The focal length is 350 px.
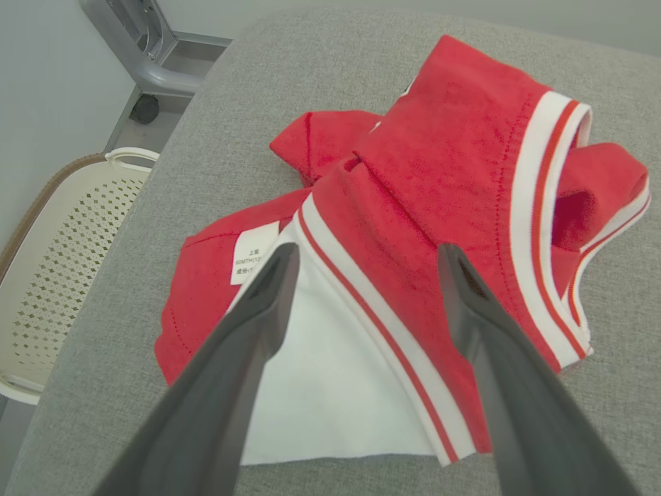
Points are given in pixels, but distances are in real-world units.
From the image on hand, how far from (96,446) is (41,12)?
53.9 centimetres

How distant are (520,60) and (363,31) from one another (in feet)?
0.417

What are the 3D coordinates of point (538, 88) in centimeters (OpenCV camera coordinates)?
(8.6, -6.6, 13.4)

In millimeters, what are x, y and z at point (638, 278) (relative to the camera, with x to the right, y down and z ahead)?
(169, 17, 175)

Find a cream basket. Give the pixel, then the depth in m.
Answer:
(44, 275), 0.478 m

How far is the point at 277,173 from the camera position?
0.733 ft

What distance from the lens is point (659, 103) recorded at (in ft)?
0.745

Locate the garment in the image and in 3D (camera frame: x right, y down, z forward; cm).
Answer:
(441,190), at (4.3, -2.2, 13.1)

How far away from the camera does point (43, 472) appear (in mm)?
180

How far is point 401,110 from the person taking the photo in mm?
153

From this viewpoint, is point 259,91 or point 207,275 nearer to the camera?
point 207,275

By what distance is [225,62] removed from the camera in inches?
11.42

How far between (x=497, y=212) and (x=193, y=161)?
0.202m

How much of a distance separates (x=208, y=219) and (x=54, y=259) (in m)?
0.408

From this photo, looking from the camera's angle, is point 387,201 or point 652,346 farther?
point 652,346

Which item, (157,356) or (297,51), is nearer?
(157,356)

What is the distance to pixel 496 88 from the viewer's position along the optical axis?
0.135 m

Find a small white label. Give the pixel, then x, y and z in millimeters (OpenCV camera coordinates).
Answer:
(256, 252), at (-37, 2, 179)

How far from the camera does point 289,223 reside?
169 mm

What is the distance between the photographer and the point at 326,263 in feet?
0.488
